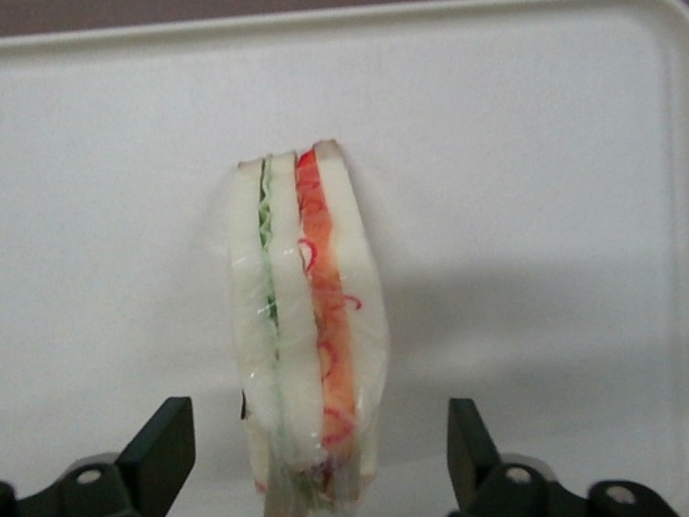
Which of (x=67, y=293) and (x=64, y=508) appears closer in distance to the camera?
(x=64, y=508)

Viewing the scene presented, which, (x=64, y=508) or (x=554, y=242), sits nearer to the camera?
(x=64, y=508)

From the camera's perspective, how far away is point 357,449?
0.515 ft

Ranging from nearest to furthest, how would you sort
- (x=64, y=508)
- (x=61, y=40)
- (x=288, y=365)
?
1. (x=64, y=508)
2. (x=288, y=365)
3. (x=61, y=40)

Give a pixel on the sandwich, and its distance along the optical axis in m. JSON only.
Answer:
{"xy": [307, 335], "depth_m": 0.159}

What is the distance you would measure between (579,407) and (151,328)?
8.19 inches

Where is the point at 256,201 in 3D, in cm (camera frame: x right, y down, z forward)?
(-3.2, -2.1, 18.9)

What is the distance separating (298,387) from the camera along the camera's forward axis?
155 mm

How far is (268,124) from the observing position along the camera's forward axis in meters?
0.227

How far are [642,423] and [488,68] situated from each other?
0.619ft

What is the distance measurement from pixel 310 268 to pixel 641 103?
18.0 centimetres

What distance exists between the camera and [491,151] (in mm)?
231

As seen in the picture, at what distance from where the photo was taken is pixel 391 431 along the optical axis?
0.245 m

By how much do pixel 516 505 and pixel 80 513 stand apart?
8.5cm

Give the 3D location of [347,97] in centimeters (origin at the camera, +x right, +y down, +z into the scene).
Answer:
(0.1, -7.2, 22.7)

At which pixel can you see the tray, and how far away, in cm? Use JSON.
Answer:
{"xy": [555, 190], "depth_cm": 23.4}

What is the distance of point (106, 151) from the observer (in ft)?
0.745

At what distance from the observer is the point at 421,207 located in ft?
0.765

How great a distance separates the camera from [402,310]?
0.782 ft
